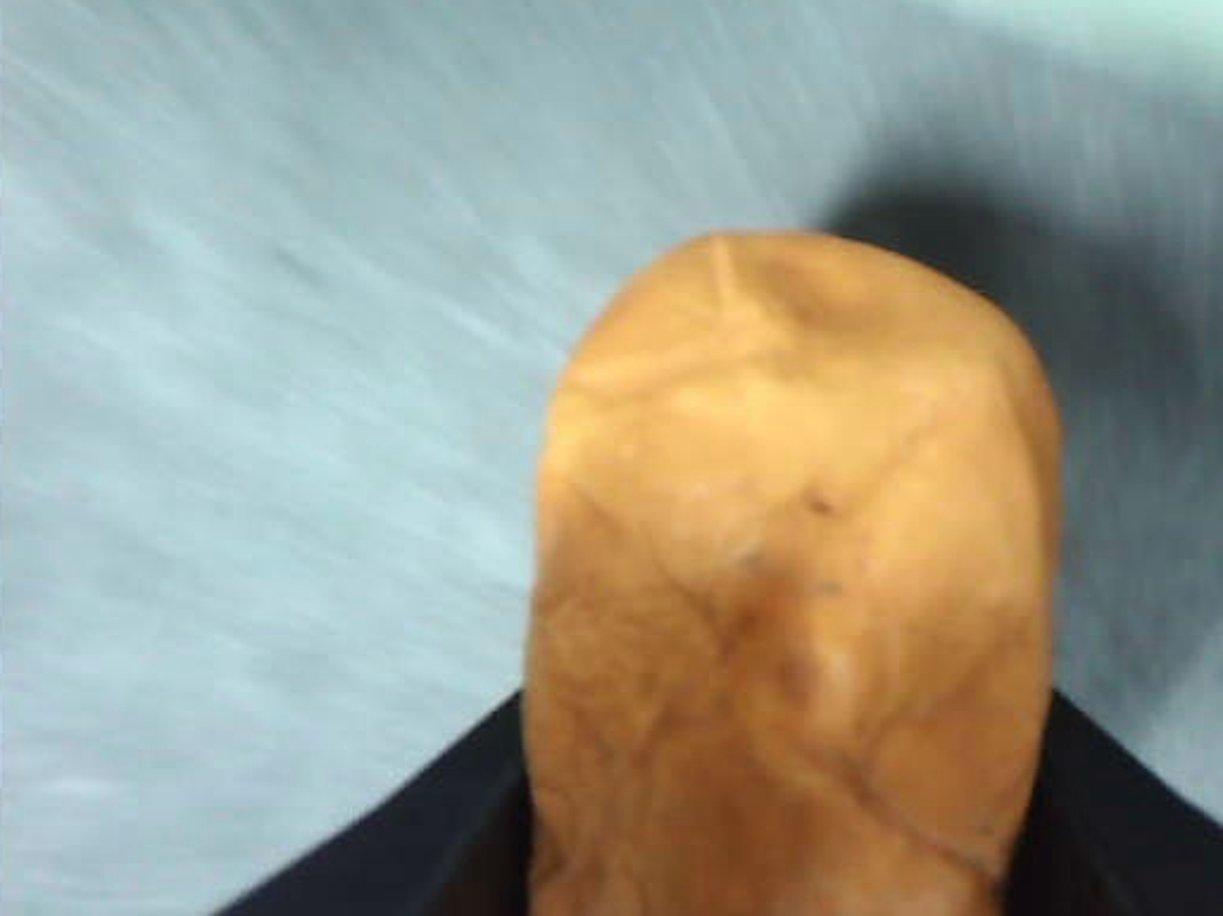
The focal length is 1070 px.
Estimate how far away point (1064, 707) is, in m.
0.104
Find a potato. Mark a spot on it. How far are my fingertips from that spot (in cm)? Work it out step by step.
Where the fingertips would meet: at (774, 679), depth ~ 12.3 cm
Potato: at (795, 615), depth ~ 7.7 cm
Ahead = object depth - fingertip depth = 7.7 - 12.3 = -4.6 cm
Right of the fingertips ~ 0.1 cm
Down from the fingertips ~ -1.6 cm
Total distance = sqrt(ahead**2 + right**2 + down**2) = sqrt((-4.6)**2 + 0.1**2 + (-1.6)**2) = 4.9 cm
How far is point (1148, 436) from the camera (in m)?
0.150
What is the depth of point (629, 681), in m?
0.080
